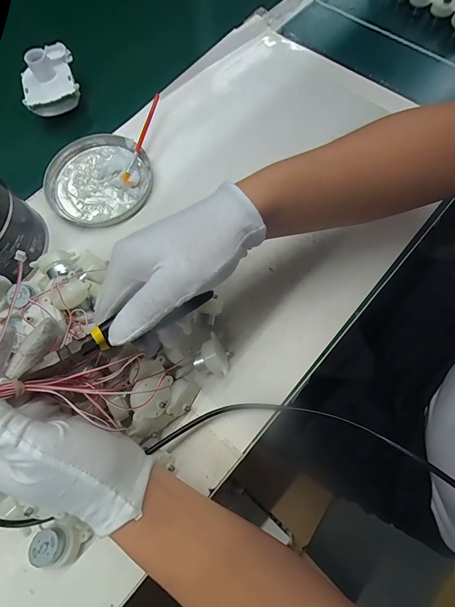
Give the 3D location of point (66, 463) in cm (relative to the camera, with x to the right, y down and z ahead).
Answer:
(-9.4, 9.3, 17.9)

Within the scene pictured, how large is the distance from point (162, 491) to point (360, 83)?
0.518 metres

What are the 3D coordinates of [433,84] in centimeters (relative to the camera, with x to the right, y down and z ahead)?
(31.1, -33.2, 46.5)

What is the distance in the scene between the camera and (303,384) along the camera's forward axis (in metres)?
0.301

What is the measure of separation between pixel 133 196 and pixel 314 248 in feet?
0.732

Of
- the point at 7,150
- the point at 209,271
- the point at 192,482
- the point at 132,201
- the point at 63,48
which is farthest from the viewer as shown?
the point at 7,150

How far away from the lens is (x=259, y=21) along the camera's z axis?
437 mm

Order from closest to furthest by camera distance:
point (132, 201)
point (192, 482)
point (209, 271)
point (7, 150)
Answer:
point (209, 271) < point (192, 482) < point (132, 201) < point (7, 150)

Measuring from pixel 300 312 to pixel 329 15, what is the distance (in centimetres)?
48.4

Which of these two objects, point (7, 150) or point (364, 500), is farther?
point (7, 150)

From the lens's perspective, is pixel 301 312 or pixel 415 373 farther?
pixel 415 373

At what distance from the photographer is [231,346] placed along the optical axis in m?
0.313

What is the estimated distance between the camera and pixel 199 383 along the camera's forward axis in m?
0.303

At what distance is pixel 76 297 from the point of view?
0.293m

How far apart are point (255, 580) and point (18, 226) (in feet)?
1.227

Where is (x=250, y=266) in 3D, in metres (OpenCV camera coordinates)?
(0.025, -0.041, 0.337)

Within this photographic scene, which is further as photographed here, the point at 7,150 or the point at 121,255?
the point at 7,150

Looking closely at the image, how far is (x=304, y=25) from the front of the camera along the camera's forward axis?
517 mm

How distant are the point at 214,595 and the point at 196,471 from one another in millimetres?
86

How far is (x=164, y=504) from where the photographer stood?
0.211 metres

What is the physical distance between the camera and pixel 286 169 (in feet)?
0.739

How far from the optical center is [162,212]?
0.377 m

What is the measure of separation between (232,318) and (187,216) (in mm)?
141
